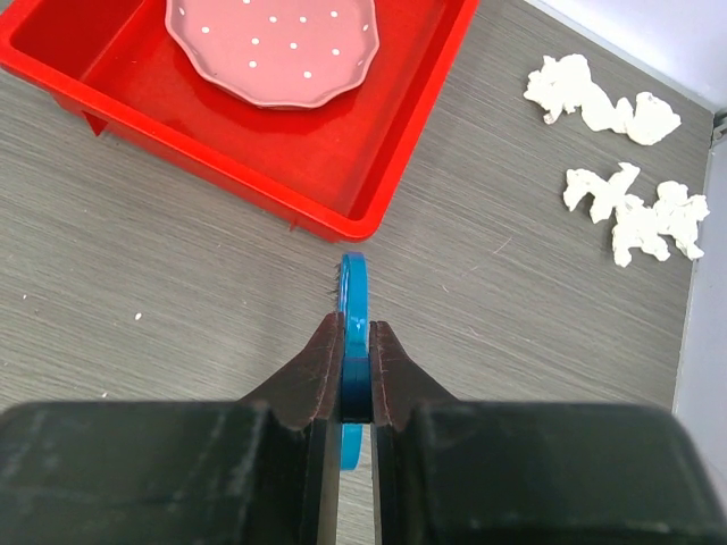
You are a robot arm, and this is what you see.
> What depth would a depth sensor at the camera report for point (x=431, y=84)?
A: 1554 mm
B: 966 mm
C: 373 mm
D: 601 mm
C
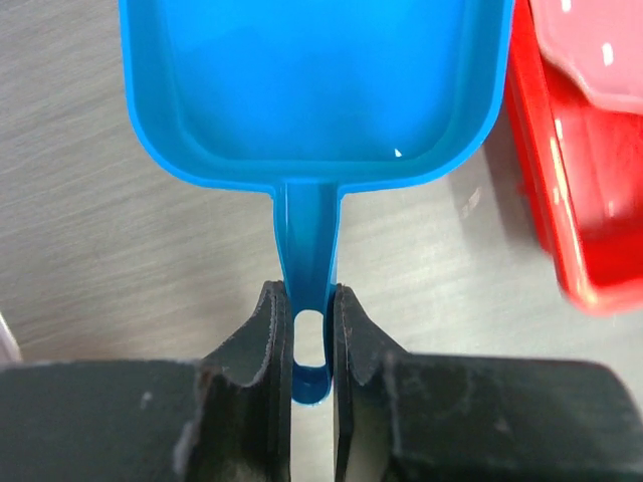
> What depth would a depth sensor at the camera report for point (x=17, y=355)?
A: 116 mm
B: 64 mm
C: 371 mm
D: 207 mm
C
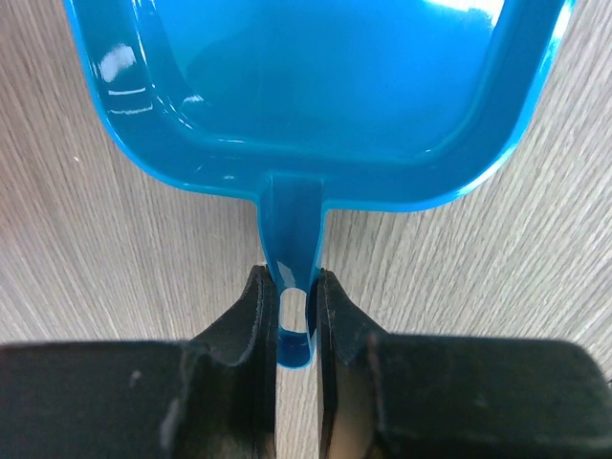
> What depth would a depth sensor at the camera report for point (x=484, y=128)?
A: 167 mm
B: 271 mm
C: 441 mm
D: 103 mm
D
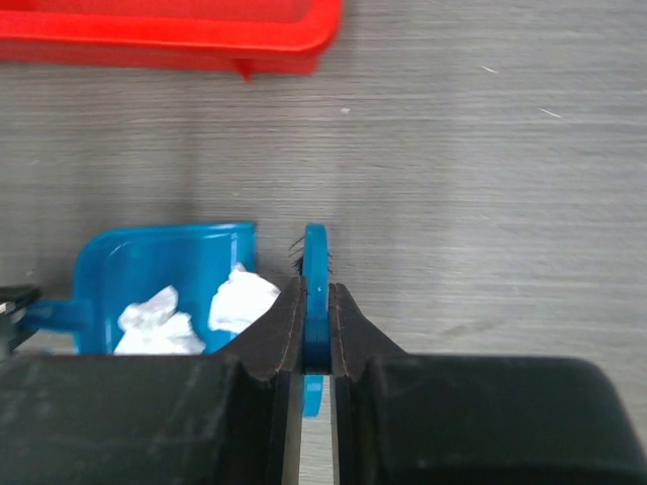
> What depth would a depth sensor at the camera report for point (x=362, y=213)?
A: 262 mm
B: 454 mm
A
